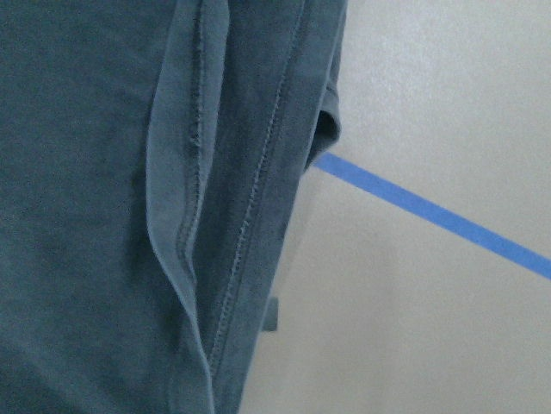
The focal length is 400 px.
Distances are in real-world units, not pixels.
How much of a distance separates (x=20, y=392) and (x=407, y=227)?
0.618 ft

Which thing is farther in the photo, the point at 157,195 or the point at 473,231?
the point at 473,231

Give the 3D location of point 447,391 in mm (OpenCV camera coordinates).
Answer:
(87, 94, 202)

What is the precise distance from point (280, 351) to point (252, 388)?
21 mm

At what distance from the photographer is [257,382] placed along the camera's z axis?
0.185 m

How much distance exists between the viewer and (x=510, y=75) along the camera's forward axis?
0.225 meters

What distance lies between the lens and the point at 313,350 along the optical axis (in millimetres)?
191

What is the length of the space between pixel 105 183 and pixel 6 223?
0.041 m

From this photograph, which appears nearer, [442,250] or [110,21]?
[110,21]

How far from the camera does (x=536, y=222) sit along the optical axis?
220mm

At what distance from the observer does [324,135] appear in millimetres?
192

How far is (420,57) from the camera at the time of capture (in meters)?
0.214

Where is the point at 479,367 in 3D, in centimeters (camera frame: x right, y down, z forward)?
(10.6, 8.4, 20.6)

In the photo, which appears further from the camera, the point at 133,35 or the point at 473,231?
the point at 473,231

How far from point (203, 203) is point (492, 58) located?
7.07 inches

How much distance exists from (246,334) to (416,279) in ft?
0.297

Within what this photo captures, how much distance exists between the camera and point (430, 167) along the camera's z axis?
0.210 m

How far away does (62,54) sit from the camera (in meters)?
0.176

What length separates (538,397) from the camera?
0.693 ft

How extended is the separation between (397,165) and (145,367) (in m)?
0.153

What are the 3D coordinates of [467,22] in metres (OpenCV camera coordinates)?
(0.106, -0.102, 0.222)
